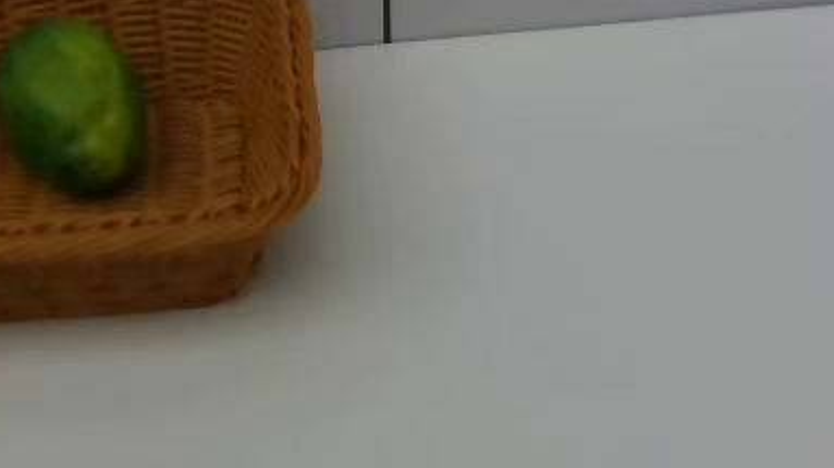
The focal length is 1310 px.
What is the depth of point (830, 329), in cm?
50.0
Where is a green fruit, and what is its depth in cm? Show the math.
Location: (70, 101)
Endpoints: (31, 26), (112, 187)
Apparent size = √((112 − 31)² + (187 − 26)²) = 180 px
Actual size ≈ 8.1 cm
Depth = focal length × actual size ÷ apparent size = 1310 × 8.1 ÷ 180 = 59.0 cm
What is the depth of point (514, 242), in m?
0.552
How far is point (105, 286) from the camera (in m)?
0.512
